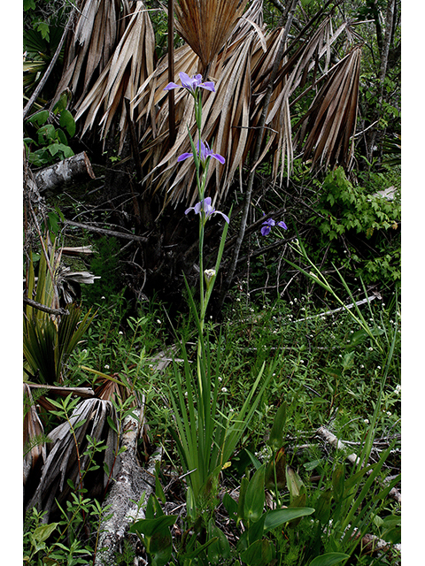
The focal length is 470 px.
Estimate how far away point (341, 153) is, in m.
2.35
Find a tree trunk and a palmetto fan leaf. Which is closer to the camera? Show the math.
Tree trunk: at (124, 494), depth ≈ 126.3 cm
Palmetto fan leaf: at (334, 115), depth ≈ 222.2 cm
Depths: 126.3 < 222.2
Closer: tree trunk
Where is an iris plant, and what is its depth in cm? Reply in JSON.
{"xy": [200, 394], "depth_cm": 118.7}
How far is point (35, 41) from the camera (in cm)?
222.0
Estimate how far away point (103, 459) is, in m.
1.28
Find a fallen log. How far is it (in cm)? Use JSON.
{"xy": [351, 456], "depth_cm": 151.2}
